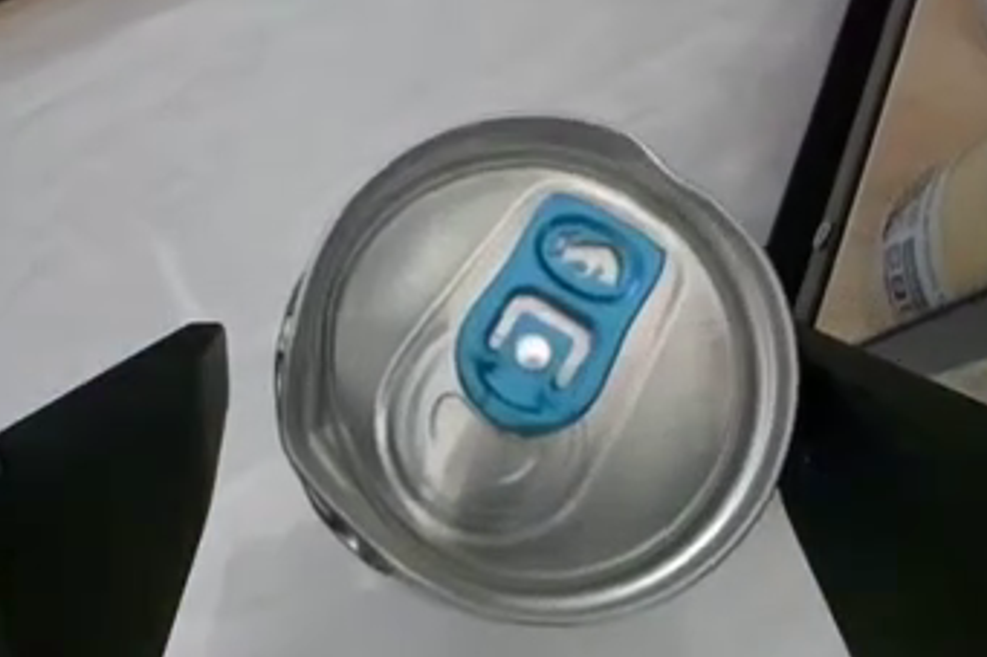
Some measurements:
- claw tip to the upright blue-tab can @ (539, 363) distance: 21 mm
